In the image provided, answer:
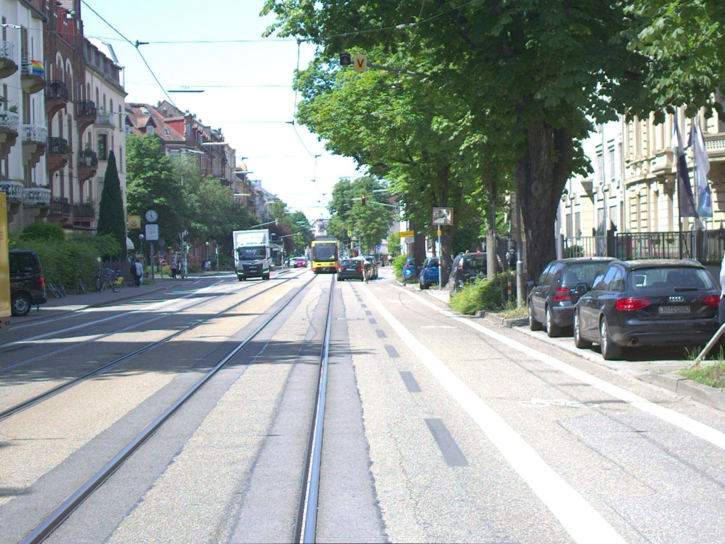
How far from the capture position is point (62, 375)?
793 inches

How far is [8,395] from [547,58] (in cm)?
1939

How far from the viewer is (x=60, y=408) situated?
15.6 meters

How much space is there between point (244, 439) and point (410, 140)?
56.0 m

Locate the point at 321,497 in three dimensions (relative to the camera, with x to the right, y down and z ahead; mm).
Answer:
(-260, 1398, 9688)

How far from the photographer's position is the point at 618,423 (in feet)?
45.5

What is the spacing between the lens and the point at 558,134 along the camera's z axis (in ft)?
115

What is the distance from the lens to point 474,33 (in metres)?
36.5

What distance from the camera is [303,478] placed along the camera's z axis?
1053 centimetres

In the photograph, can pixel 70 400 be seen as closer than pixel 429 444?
No

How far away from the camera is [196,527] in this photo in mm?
8581

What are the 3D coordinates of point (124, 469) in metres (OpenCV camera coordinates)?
(-1.72, 1.42, 11.21)

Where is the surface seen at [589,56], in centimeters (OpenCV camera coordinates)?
(466, -438, 3187)

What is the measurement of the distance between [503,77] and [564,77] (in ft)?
4.56

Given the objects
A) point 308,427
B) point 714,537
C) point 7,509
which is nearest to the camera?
point 714,537

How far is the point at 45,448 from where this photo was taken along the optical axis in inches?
485

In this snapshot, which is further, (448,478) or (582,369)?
(582,369)

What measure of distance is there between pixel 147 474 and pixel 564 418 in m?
4.79

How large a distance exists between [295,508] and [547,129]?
2641cm

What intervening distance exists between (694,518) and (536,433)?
4.11 metres

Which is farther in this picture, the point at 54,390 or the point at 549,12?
the point at 549,12

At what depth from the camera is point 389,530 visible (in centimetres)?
849

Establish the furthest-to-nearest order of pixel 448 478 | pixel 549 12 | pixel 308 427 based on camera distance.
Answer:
pixel 549 12
pixel 308 427
pixel 448 478
